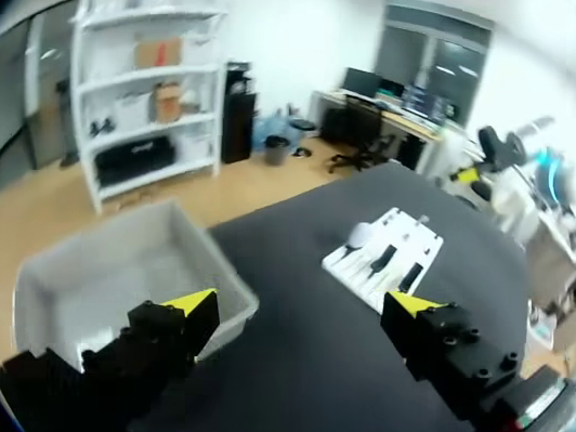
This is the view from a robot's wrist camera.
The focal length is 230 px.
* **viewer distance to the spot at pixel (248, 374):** 0.22 meters
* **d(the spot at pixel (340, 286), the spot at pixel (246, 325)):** 0.16 meters
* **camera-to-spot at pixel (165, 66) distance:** 1.19 meters
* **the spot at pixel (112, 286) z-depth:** 0.28 meters
